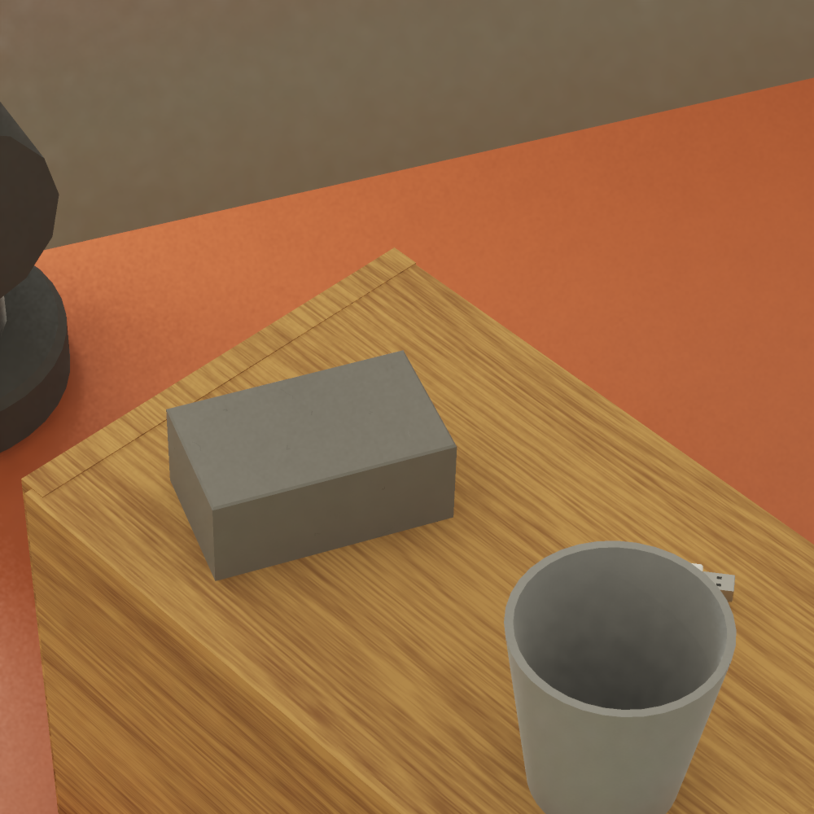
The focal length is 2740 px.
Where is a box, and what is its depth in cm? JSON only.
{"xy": [311, 464], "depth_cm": 99.6}
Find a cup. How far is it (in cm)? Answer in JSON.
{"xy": [614, 658], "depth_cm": 94.6}
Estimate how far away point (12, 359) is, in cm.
133.9
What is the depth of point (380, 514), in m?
1.015
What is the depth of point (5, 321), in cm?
135.6
